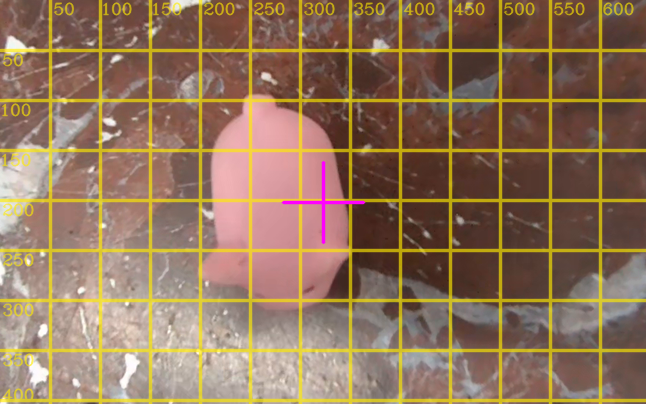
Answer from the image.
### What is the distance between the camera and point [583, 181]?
~12.6 cm

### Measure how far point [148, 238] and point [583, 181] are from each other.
~11.6 cm

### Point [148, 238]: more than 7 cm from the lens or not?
yep

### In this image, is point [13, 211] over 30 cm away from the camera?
nope

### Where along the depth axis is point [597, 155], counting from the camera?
~12.5 cm

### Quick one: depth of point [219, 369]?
~14.5 cm

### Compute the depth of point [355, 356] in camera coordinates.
~14.1 cm

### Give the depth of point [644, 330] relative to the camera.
~13.3 cm

